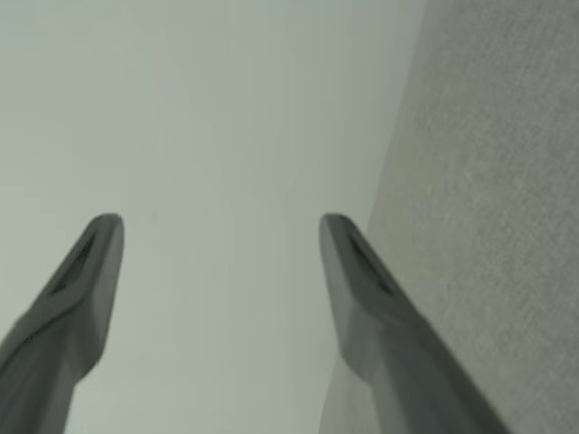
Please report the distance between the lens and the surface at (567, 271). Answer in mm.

210 mm.

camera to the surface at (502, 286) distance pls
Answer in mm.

254 mm.

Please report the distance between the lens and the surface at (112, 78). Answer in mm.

566 mm.

